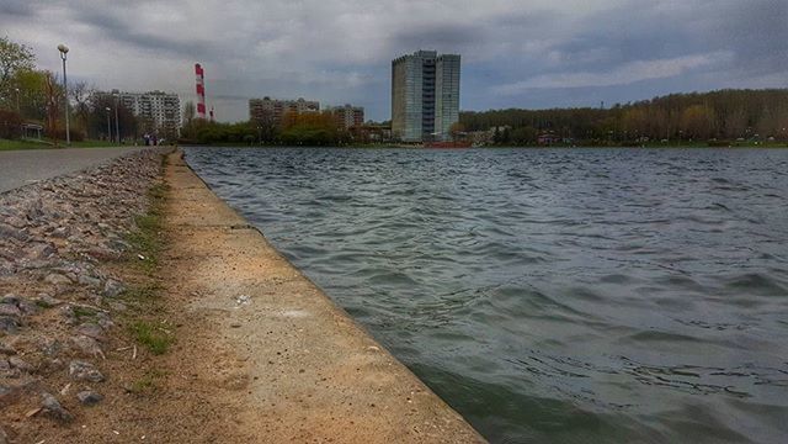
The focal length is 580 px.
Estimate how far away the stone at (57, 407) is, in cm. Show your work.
Edges: (41, 394), (68, 421)
Real size ≈ 15.8 cm
Apparent size = √((68 - 41)² + (421 - 394)²) = 38 px
Depth = focal length × real size / apparent size = 580 × 15.8 / 38 = 241.2 cm
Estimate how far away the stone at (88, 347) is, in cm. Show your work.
Edges: (73, 340), (102, 350)
Real size ≈ 16.4 cm
Apparent size = √((102 - 73)² + (350 - 340)²) = 31 px
Depth = focal length × real size / apparent size = 580 × 16.4 / 31 = 306.8 cm
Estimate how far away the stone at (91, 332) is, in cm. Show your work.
Edges: (77, 326), (105, 337)
Real size ≈ 16.6 cm
Apparent size = √((105 - 77)² + (337 - 326)²) = 30 px
Depth = focal length × real size / apparent size = 580 × 16.6 / 30 = 320.9 cm
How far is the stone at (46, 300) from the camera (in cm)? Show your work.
Edges: (38, 293), (60, 304)
Real size ≈ 15.4 cm
Apparent size = √((60 - 38)² + (304 - 293)²) = 25 px
Depth = focal length × real size / apparent size = 580 × 15.4 / 25 = 357.3 cm
